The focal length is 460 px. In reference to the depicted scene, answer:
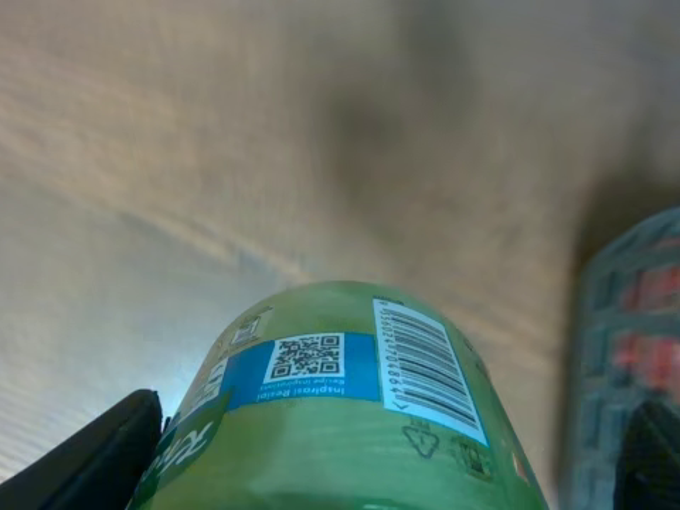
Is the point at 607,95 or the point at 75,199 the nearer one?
the point at 75,199

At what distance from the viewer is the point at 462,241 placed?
0.298 m

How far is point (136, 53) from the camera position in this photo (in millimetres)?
289

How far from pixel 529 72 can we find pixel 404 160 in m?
0.102

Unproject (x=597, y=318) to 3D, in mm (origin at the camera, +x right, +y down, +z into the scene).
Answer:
(136, 33, 251)

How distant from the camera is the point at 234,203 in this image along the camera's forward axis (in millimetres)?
288

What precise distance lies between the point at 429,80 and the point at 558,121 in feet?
0.290

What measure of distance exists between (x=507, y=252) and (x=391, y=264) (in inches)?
2.95

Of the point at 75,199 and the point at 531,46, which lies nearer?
the point at 75,199

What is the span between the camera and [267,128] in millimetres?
293

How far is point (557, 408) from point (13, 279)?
0.352 meters

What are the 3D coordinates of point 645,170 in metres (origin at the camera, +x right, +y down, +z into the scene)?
(0.198, -0.055, 0.310)

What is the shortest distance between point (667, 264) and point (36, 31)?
1.245 feet

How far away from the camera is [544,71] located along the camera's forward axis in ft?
1.013

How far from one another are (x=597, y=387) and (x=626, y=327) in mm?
38

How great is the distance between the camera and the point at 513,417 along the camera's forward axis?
29.5 cm

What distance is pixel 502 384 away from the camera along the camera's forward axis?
295 mm

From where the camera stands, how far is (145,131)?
28.7 centimetres

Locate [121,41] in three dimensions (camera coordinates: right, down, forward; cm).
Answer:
(-14.2, -13.9, 28.9)

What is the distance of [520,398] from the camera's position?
0.969ft

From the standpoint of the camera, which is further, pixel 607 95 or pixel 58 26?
pixel 607 95
